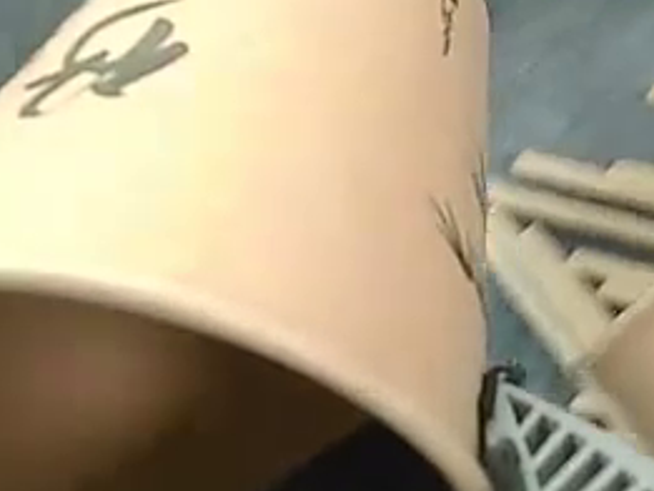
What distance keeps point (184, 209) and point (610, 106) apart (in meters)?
0.232

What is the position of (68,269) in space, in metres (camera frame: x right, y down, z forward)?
(-0.021, 0.002, 0.099)

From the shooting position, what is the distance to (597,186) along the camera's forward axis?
312mm

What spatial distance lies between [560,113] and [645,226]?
4.2 cm

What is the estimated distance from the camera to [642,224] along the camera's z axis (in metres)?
0.307

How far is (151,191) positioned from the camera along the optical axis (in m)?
0.108

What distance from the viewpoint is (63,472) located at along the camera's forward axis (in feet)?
0.504

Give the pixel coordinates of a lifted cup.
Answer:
[219,209]

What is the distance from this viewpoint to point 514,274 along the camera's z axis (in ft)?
1.040

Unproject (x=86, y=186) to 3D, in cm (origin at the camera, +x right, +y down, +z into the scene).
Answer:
(-2.2, -0.5, 10.8)

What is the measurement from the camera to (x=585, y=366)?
25.2 centimetres

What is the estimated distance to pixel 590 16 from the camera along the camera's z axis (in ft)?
1.056

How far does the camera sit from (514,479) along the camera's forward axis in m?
0.112
